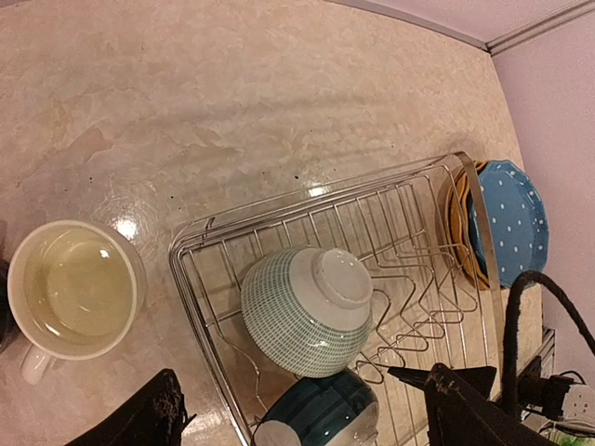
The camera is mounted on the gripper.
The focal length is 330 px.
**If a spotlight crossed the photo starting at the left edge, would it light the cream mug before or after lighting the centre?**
before

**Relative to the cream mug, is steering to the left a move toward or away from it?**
toward

